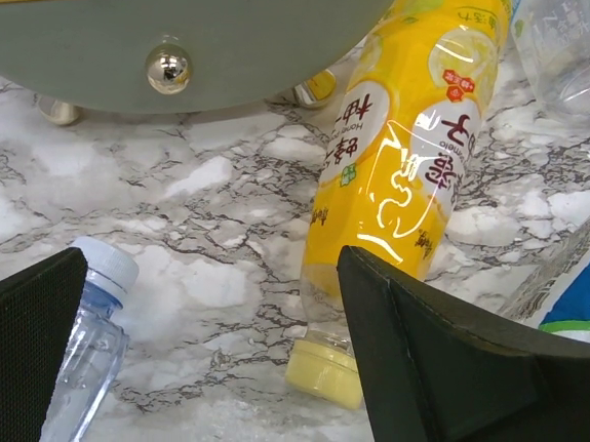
sideways move needed to align with the yellow bottle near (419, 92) (inches)? Answer: Maybe 3.4 inches right.
gripper pushed 1 inch where it points... still short of the yellow bottle? Answer yes or no. Answer: yes
